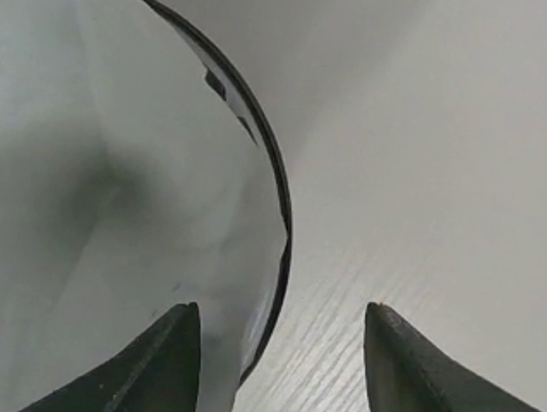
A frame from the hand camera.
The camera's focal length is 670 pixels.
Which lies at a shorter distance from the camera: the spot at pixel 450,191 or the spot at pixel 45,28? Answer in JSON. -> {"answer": "spot at pixel 45,28"}
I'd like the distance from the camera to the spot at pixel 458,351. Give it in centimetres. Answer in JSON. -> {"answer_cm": 31.2}
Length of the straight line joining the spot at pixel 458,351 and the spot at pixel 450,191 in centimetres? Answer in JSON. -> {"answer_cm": 7.5}
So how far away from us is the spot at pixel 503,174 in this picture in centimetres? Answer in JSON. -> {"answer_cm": 30.7}
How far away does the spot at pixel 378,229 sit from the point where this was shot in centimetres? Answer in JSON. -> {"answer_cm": 30.6}
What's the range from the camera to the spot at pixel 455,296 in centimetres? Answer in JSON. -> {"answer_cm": 31.0}
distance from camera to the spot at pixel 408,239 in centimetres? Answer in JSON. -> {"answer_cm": 30.7}
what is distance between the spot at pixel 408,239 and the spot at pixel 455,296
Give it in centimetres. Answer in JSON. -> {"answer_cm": 3.5}
